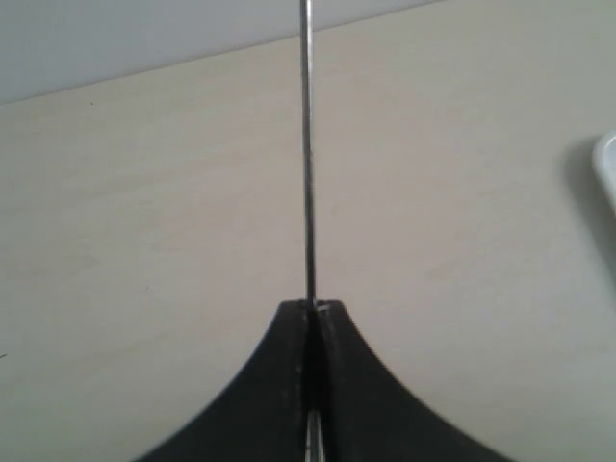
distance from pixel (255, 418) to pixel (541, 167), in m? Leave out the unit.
0.290

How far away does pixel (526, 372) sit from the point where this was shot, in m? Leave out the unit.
0.251

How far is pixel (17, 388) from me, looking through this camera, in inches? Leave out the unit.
10.4

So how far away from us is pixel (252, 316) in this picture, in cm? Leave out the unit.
27.4

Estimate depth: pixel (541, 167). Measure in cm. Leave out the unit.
30.5

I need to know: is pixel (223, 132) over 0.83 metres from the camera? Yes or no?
no

